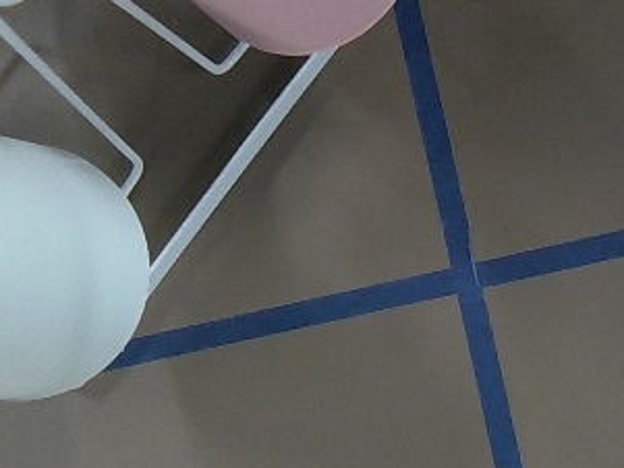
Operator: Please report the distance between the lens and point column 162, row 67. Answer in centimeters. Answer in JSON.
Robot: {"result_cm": 38.5}
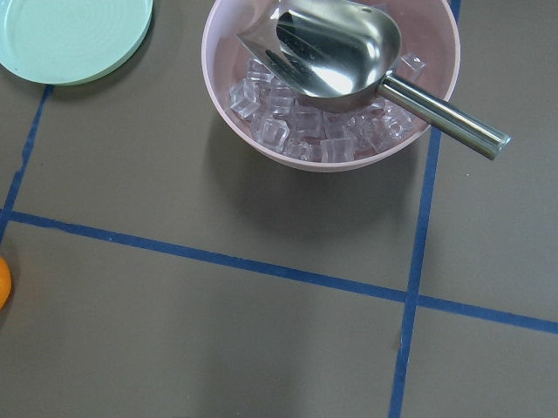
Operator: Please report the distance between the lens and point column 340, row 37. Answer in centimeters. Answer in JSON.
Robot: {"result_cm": 32.3}
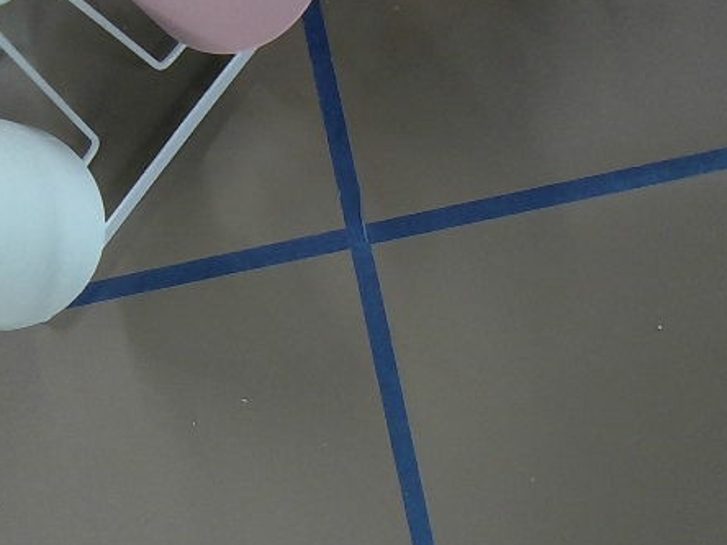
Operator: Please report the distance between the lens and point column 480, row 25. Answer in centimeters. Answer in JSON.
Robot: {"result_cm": 35.9}
